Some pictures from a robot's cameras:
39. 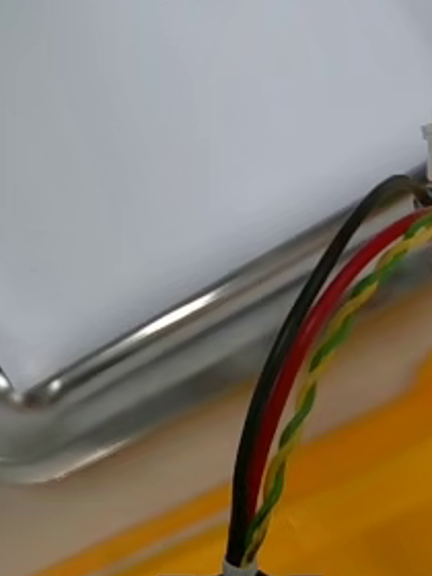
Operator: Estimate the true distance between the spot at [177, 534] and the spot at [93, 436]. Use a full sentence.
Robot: The vector from the spot at [177, 534] to the spot at [93, 436] has a length of 4.2 centimetres.
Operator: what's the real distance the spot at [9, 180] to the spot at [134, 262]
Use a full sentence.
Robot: Measured in 3D, the distance from the spot at [9, 180] to the spot at [134, 262] is 5.2 centimetres.
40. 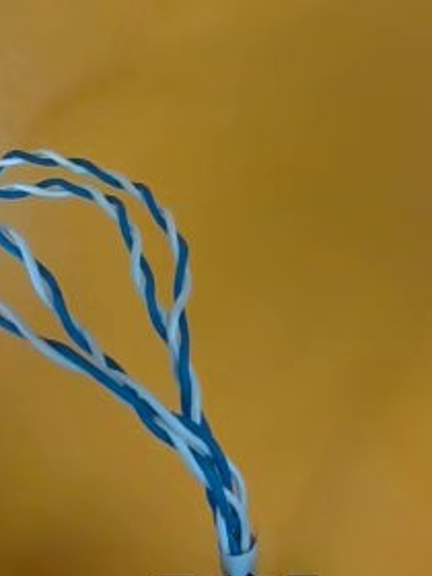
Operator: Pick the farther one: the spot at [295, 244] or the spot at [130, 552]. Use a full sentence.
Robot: Of the spot at [295, 244] and the spot at [130, 552], the one farther from the camera is the spot at [130, 552].
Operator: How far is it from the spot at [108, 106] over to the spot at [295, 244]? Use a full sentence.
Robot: From the spot at [108, 106] to the spot at [295, 244] it is 4.4 centimetres.
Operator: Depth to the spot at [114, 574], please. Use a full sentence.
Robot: Along the camera's viewing axis, the spot at [114, 574] is 18.8 centimetres out.
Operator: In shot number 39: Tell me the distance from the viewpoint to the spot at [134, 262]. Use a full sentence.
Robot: The range from the camera to the spot at [134, 262] is 28.4 centimetres.
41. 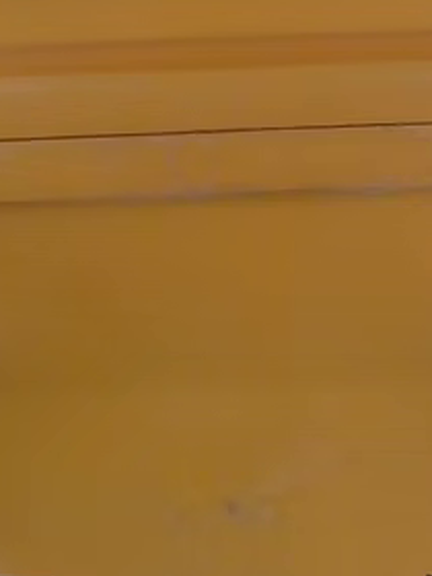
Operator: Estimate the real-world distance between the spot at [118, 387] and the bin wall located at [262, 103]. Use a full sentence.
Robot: The distance separating the spot at [118, 387] and the bin wall located at [262, 103] is roughly 13.2 centimetres.
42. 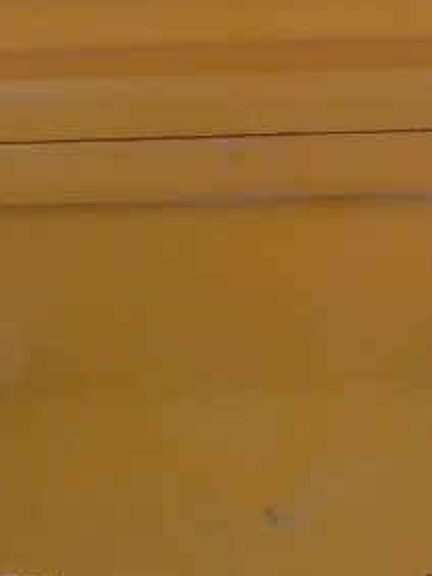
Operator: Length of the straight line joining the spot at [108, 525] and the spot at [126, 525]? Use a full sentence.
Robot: In the real scene, the spot at [108, 525] and the spot at [126, 525] are separated by 0.7 centimetres, point to point.
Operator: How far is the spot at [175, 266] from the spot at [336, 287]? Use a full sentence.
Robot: The segment joining the spot at [175, 266] and the spot at [336, 287] has a length of 5.4 centimetres.
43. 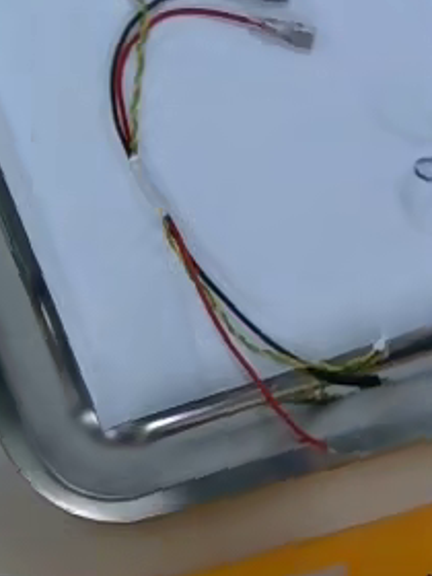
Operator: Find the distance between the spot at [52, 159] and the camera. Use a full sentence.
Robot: As far as I can tell, the spot at [52, 159] is 28.6 centimetres from the camera.
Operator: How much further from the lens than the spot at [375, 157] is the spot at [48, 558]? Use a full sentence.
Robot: The extra depth of the spot at [48, 558] over the spot at [375, 157] is 6.1 centimetres.
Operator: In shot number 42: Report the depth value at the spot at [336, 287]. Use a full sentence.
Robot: Looking through the camera, the spot at [336, 287] is about 27.4 centimetres away.
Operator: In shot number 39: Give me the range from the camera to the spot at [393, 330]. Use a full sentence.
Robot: The camera is separated from the spot at [393, 330] by 28.2 centimetres.
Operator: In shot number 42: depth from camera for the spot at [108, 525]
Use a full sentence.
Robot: The distance from the camera to the spot at [108, 525] is 30.5 centimetres.
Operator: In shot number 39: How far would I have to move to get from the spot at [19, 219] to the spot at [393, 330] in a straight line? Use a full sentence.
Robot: The 3D distance between the spot at [19, 219] and the spot at [393, 330] comes to 13.6 centimetres.
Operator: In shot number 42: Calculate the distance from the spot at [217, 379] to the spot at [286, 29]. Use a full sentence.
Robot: The vector from the spot at [217, 379] to the spot at [286, 29] has a length of 12.0 centimetres.
